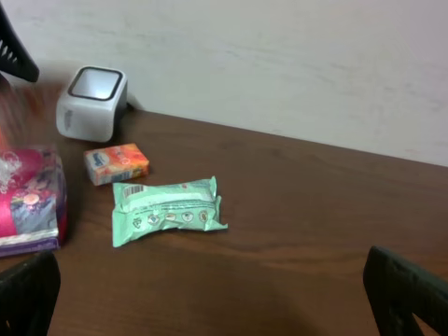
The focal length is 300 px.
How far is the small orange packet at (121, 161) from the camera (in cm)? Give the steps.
Actual size ≈ 7.4 cm
Edges: (87, 169), (145, 157)
Apparent size = √((145 − 87)² + (169 − 157)²) = 59 px
Distance = focal length × actual size / apparent size = 300 × 7.4 / 59 = 37.6 cm
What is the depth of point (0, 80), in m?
0.241
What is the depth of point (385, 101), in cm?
56.2
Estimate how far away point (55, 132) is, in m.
0.488
